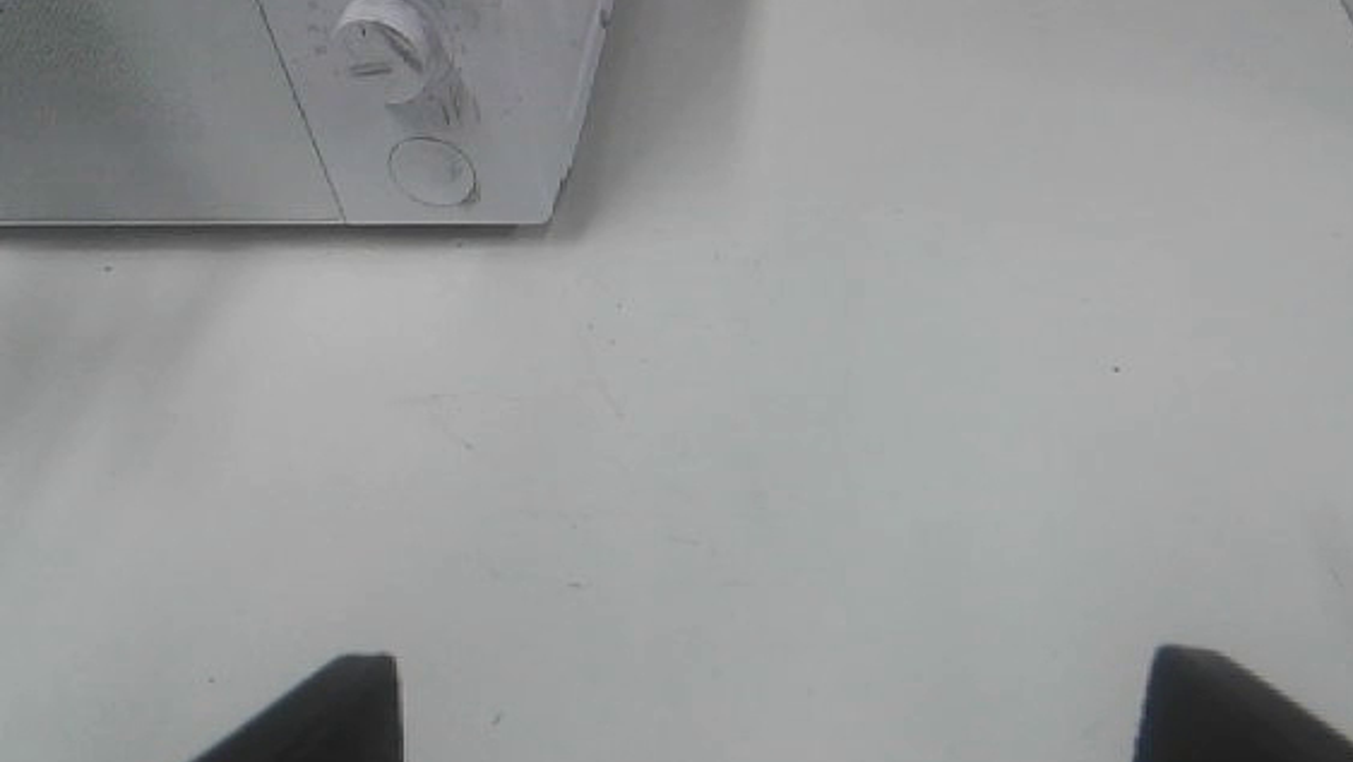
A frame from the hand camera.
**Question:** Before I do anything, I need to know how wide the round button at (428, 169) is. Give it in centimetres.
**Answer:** 3.5 cm wide.

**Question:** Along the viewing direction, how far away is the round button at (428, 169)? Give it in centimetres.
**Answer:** Roughly 50.8 cm.

